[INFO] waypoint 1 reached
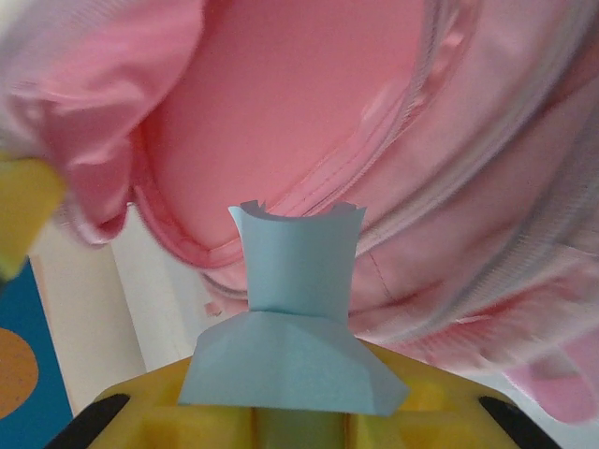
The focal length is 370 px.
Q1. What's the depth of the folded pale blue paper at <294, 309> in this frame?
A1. approx. 8.0 centimeters

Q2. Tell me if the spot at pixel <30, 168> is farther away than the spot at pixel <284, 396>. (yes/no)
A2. yes

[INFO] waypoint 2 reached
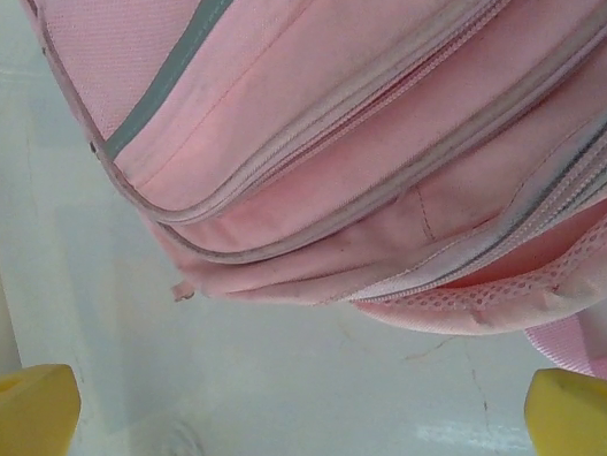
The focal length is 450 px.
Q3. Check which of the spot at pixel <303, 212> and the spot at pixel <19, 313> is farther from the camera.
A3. the spot at pixel <19, 313>

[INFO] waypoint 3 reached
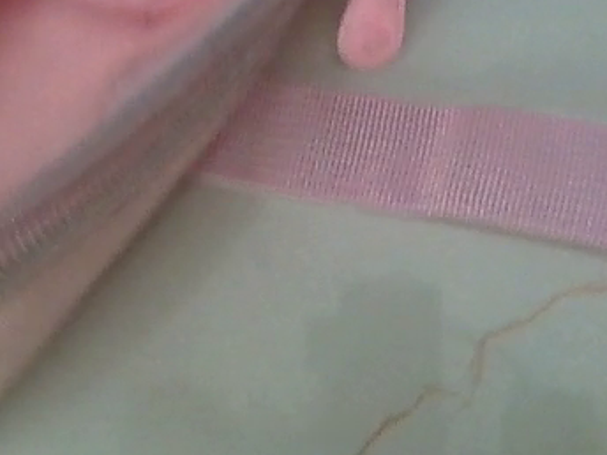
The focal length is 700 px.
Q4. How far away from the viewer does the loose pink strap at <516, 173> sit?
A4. approx. 14.4 centimeters

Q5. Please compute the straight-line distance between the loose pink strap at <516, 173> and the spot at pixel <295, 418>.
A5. approx. 6.8 centimeters

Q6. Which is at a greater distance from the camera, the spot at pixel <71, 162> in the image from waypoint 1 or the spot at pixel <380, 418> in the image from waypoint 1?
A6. the spot at pixel <71, 162> in the image from waypoint 1

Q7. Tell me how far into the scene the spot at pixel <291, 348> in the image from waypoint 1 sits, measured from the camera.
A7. approx. 6.9 centimeters

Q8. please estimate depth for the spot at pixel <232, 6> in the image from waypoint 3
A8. approx. 11.4 centimeters

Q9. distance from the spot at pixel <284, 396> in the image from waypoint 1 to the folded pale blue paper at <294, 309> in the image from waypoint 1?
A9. approx. 2.1 centimeters

